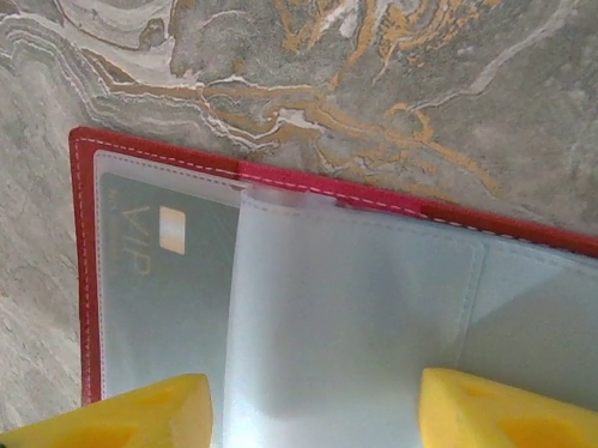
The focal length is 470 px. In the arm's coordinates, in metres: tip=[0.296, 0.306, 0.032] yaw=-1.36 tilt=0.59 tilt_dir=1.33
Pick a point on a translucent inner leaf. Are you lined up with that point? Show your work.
Translucent inner leaf: at (333, 347)
Spot straight below the gripper: (333, 376)
Offset right in the image ≈ 0.000 m
Offset up in the image ≈ 0.007 m
Image right, in the arm's axes = (cos(yaw), sin(yaw)) = (cos(-1.36), sin(-1.36)) = (0.209, -0.978)
Image up, in the arm's axes = (-sin(yaw), cos(yaw)) = (0.978, 0.209)
Move = offset right · image right + offset up · image up = 0.000 · (0.209, -0.978) + 0.007 · (0.978, 0.209) = (0.007, 0.001) m
New position = tip + move = (0.296, 0.306) + (0.007, 0.001) = (0.303, 0.307) m
Distance to move = √(0.007² + 0.001²) = 0.007 m
Lined up (within 0.02 m)? 0.007 < 0.02, so yes
